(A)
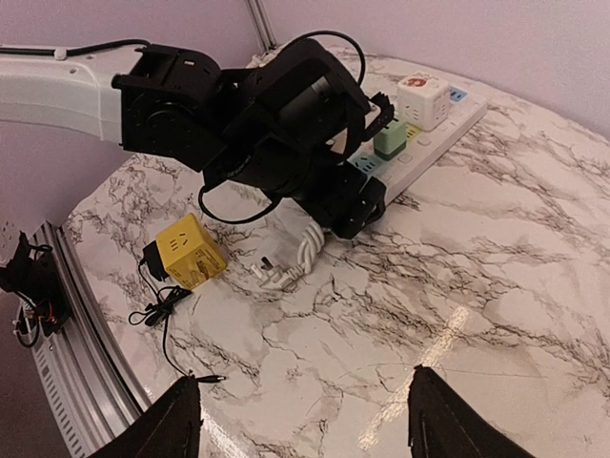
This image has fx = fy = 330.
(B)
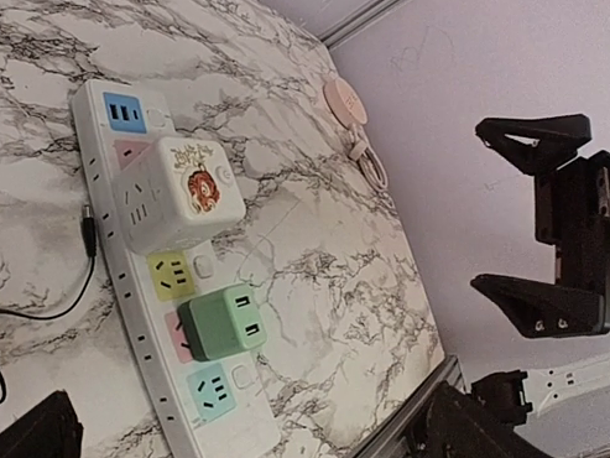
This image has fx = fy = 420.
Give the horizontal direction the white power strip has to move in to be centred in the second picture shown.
right

